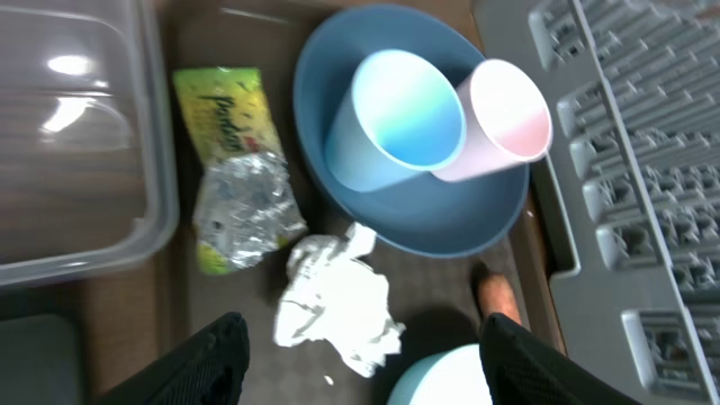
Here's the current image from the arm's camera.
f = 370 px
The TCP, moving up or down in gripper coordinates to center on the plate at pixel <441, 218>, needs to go 70 millimeters down.
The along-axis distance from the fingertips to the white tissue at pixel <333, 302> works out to 97 millimeters.
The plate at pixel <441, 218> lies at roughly 298 millimeters from the camera.
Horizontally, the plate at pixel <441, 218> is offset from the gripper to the right.
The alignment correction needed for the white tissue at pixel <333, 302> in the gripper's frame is 16 millimeters to the left and 75 millimeters down.
